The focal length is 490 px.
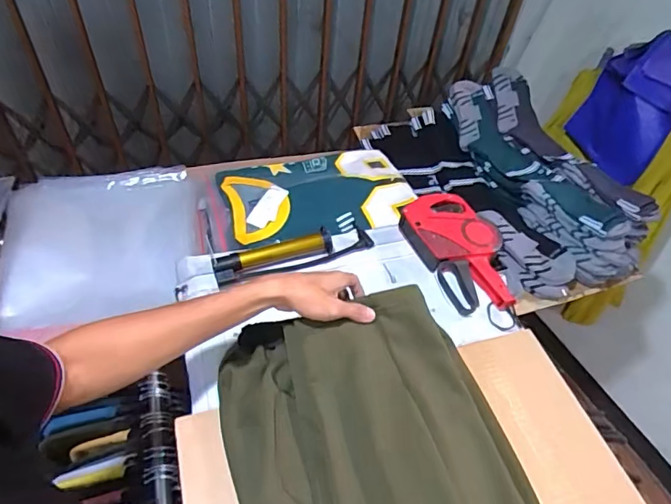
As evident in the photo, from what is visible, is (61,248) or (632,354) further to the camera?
(632,354)

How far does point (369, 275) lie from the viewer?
0.797 m

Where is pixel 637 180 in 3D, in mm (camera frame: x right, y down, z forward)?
(752, -178, 1220)

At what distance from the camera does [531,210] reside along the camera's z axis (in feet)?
3.223

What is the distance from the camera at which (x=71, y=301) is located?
0.833 metres

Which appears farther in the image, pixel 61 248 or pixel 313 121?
pixel 313 121

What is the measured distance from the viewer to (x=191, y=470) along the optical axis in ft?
1.896

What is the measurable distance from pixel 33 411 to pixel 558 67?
180.4 centimetres

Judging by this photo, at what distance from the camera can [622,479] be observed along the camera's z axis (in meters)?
0.574

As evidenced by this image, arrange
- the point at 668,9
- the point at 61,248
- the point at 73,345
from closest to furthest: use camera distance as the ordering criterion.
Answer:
the point at 73,345 < the point at 61,248 < the point at 668,9

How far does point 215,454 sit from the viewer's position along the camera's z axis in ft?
1.942

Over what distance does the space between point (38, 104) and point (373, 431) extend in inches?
63.05

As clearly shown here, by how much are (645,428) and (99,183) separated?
1.748 meters

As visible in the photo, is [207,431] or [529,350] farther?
[529,350]

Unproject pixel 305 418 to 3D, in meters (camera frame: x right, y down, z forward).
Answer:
(-0.035, 0.196, 0.587)

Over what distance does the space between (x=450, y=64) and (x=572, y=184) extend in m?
1.231

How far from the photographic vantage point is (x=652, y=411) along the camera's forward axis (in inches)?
62.93

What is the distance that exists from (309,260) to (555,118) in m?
1.092

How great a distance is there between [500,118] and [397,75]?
930 mm

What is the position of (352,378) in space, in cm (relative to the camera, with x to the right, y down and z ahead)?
(2.0, 15.2, 60.2)

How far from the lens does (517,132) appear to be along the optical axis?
1167 millimetres

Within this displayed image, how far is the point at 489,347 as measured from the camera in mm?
710

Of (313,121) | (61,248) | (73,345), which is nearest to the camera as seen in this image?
(73,345)
